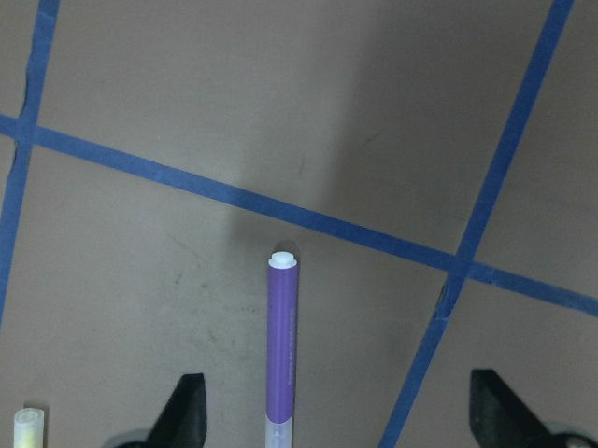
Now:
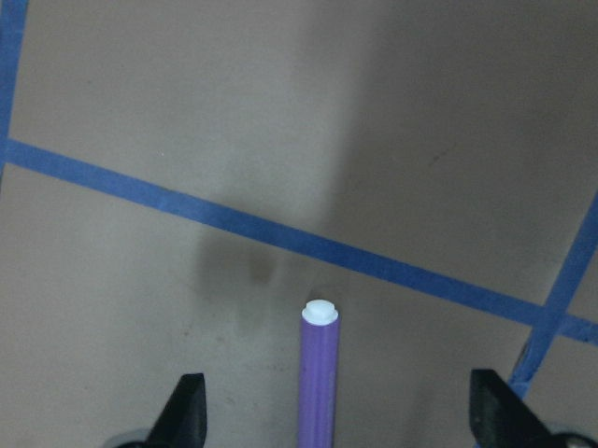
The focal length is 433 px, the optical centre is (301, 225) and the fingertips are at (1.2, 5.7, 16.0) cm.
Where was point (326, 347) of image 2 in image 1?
[287, 289]
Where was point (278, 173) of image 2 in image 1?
[250, 151]
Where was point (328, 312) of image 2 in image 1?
[288, 259]
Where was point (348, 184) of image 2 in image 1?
[301, 160]
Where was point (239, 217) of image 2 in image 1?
[219, 186]
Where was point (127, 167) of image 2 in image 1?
[131, 148]
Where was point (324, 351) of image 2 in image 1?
[286, 292]
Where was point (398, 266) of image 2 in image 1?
[343, 224]
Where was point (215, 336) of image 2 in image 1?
[200, 284]
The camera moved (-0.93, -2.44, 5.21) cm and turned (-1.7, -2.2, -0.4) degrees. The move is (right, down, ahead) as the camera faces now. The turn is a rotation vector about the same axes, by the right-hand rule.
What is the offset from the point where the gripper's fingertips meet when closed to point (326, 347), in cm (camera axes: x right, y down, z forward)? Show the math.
Match in image 1: (287, 289)
Lens distortion: small
With the camera's turn undone = (287, 289) rotated by (1.7, 2.2, 0.4) degrees = (303, 276)
Shift in y = 276 - 347 = -71 px
Pixels from centre = 276 - 225 = 51 px
Depth = (focal length * move down - pixels from centre * move ahead) / shift = (433 * (-2.44) - 51 * 5.21) / (-71) = (-1056.52 - 265.71) / (-71) = -1322.23 / (-71) = 18.6 cm
Right of the camera = (x - centre x) * depth / focal length = (326 - 301) * 18.6 / 433 = 1.1 cm
Down from the camera = (y - centre y) * depth / focal length = (347 - 225) * 18.6 / 433 = 5.2 cm
From the fingertips = (right, down, depth) - fingertips = (1.1, 5.2, 18.6) - (1.2, 5.7, 16.0) = (-0.1, -0.5, 2.6) cm
Between the fingers? no
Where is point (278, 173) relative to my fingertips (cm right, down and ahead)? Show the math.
Match in image 1: (250, 151)
Lens distortion: small
With the camera's turn undone = (250, 151) rotated by (1.7, 2.2, 0.4) degrees = (267, 138)
Shift in y = 138 - 173 = -35 px
Pixels from centre = 138 - 225 = -87 px
Depth = (focal length * move down - pixels from centre * move ahead) / shift = (433 * (-2.44) - (-87) * 5.21) / (-35) = (-1056.52 - (-453.27)) / (-35) = -603.25 / (-35) = 17.2 cm
Right of the camera = (x - centre x) * depth / focal length = (278 - 301) * 17.2 / 433 = -0.9 cm
Down from the camera = (y - centre y) * depth / focal length = (173 - 225) * 17.2 / 433 = -2.1 cm
From the fingertips = (right, down, depth) - fingertips = (-0.9, -2.1, 17.2) - (1.2, 5.7, 16.0) = (-2.1, -7.8, 1.2) cm
Between the fingers? no
